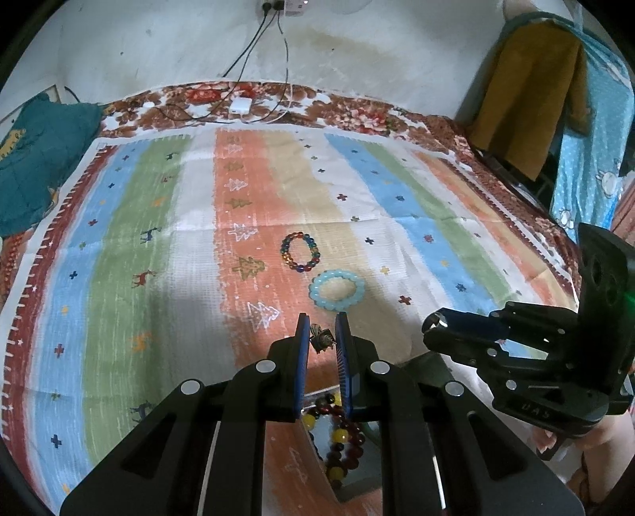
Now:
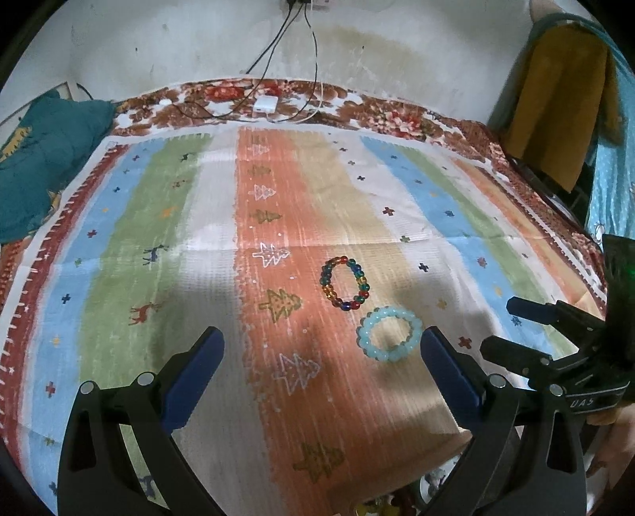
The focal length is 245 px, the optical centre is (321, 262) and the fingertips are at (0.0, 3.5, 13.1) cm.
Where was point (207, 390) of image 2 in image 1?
[193, 332]
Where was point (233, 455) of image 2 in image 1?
[211, 380]
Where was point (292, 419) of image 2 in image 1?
[256, 350]
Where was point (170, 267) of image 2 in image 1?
[163, 244]
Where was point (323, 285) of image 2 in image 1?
[282, 253]
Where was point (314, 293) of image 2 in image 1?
[275, 259]
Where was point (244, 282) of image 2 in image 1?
[221, 252]
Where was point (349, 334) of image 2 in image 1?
[302, 289]
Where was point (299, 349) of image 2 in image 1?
[262, 299]
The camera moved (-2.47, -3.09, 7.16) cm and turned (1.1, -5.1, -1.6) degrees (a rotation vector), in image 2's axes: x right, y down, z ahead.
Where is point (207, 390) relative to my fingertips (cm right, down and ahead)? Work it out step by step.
Same point in image 1: (193, 332)
Lens distortion: too large to triangulate
Depth ≈ 16.4 cm
Right of the camera ≈ -9.3 cm
Down from the camera ≈ 10.5 cm
Offset = (right, down, depth) − fingertips = (-9.3, 10.5, 16.4) − (0.0, 3.5, 13.1) = (-9.3, 7.0, 3.3) cm
Is that point where the fingertips would close? no
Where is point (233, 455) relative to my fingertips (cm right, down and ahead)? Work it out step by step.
Same point in image 1: (211, 380)
Lens distortion: too large to triangulate
Depth ≈ 13.1 cm
Right of the camera ≈ -6.6 cm
Down from the camera ≈ 14.5 cm
Offset = (right, down, depth) − fingertips = (-6.6, 14.5, 13.1) − (0.0, 3.5, 13.1) = (-6.6, 11.0, 0.0) cm
Is that point where the fingertips would close? no
